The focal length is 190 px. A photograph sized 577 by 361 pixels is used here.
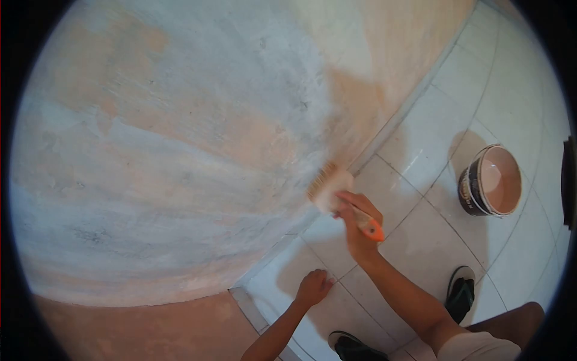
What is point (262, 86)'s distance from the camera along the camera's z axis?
19.4 centimetres

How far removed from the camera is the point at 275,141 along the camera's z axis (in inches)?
10.93

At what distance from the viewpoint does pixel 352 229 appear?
12.25 inches

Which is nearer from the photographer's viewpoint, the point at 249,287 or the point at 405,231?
the point at 405,231

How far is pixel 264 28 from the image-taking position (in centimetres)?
13.8

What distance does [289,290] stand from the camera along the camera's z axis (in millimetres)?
637

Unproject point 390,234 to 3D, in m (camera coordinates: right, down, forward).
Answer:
(0.308, 0.162, 0.517)

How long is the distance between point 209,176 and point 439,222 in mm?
623

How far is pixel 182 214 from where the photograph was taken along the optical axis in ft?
0.817

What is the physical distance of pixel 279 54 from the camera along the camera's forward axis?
0.174 m

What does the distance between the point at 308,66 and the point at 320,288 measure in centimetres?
59.1

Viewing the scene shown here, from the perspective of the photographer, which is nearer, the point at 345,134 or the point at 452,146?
the point at 345,134

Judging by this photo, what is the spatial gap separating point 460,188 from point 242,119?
0.621 m

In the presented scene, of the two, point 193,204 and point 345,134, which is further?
point 345,134

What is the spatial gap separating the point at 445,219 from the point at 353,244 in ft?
1.275

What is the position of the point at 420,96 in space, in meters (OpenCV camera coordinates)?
(0.471, -0.324, 0.512)

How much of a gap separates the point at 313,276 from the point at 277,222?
0.246m

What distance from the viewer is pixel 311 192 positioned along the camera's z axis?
0.420 m

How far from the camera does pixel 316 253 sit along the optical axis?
0.625 metres

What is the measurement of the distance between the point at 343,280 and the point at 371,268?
0.306m

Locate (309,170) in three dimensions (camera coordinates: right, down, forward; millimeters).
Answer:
(36, -27, 402)

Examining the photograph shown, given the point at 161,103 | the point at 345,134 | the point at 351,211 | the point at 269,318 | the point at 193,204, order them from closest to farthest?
the point at 161,103 → the point at 193,204 → the point at 351,211 → the point at 345,134 → the point at 269,318

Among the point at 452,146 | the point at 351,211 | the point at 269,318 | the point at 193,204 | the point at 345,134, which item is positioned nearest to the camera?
the point at 193,204
